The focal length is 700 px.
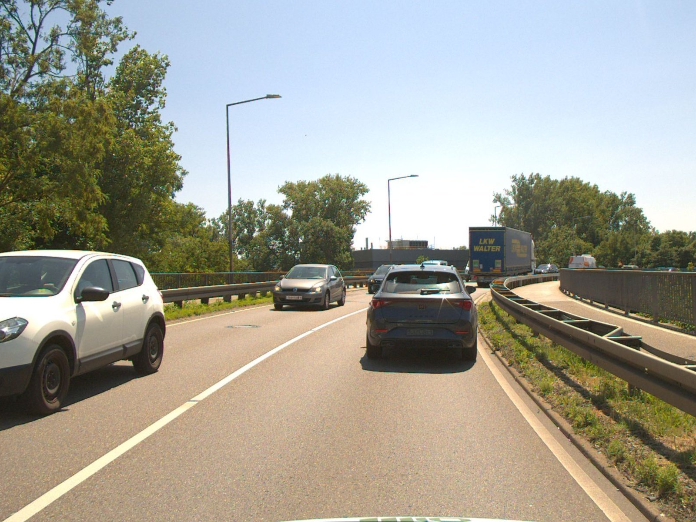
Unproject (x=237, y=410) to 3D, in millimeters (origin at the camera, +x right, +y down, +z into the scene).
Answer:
(-1119, 1455, 7208)

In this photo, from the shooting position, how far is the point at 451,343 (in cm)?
980

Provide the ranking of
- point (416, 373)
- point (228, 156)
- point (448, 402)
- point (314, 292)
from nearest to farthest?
1. point (448, 402)
2. point (416, 373)
3. point (314, 292)
4. point (228, 156)

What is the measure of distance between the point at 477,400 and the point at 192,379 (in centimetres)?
370

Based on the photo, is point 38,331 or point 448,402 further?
point 448,402

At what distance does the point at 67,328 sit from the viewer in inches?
286

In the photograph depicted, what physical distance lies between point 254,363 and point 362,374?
79.3 inches

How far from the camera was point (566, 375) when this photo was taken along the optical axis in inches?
319

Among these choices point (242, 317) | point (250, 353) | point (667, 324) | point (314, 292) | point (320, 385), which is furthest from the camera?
point (314, 292)

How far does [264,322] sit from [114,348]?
381 inches

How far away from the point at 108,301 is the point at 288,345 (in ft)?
16.1

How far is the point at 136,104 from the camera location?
2462 centimetres

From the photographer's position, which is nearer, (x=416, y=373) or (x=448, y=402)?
(x=448, y=402)

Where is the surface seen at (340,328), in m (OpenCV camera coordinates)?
(-0.16, 1.47, 16.16)

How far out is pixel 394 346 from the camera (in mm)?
9946

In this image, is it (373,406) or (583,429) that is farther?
(373,406)

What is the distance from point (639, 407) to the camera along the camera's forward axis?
6.07 m

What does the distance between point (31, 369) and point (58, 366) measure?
0.99 feet

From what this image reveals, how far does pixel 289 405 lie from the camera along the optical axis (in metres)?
7.43

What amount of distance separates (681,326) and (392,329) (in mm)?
6163

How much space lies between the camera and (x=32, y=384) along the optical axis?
695cm

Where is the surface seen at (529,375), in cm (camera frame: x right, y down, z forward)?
(232, 139, 889)

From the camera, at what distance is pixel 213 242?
3245 cm
